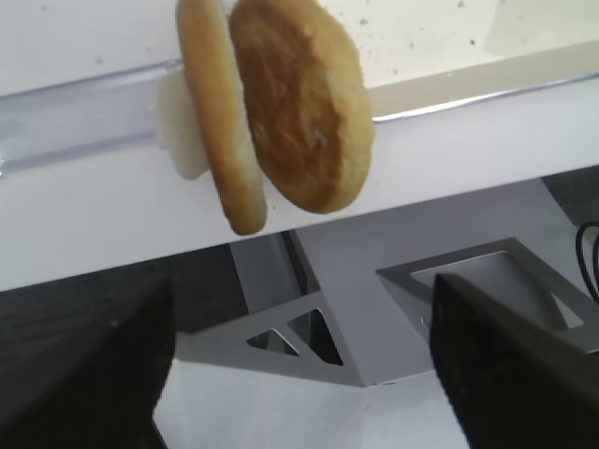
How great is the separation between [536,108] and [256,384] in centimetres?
23.4

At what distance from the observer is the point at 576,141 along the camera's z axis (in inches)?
9.88

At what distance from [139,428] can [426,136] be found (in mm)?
192

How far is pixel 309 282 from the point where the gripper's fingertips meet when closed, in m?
0.423

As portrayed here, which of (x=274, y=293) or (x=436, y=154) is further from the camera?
(x=274, y=293)

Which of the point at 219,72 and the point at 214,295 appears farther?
the point at 214,295

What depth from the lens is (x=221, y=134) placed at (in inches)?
5.15

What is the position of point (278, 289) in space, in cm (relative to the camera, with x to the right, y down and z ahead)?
(-3.2, 12.3, 65.0)

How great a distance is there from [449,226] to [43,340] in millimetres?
1092

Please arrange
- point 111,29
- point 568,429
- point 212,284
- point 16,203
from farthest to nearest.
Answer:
point 212,284 > point 16,203 > point 111,29 > point 568,429

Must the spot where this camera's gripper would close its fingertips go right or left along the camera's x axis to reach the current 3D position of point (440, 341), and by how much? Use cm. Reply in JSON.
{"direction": "right", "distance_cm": 3.3}

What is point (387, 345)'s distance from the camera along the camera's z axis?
1.437ft

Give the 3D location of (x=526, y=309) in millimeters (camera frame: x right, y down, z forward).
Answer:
(203, 95, 415)

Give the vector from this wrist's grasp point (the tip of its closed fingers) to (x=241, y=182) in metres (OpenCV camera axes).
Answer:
(-0.019, -0.034, 0.017)

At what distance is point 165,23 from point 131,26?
0.047ft

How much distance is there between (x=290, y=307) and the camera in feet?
1.354

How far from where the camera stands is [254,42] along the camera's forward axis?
168mm

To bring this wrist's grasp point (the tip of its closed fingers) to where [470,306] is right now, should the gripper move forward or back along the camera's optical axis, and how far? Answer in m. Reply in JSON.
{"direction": "back", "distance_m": 0.024}

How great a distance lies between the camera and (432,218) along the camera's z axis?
0.542 m

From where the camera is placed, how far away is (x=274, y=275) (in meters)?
0.667

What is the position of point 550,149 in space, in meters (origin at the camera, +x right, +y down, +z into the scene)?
(0.136, -0.029, 0.252)

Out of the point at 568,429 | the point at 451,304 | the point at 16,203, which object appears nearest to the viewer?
the point at 568,429

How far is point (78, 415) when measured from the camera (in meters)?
0.072

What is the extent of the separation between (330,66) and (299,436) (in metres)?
0.297

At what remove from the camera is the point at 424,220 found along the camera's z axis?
54.2cm

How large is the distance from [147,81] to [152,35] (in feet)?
0.067

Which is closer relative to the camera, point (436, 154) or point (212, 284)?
point (436, 154)
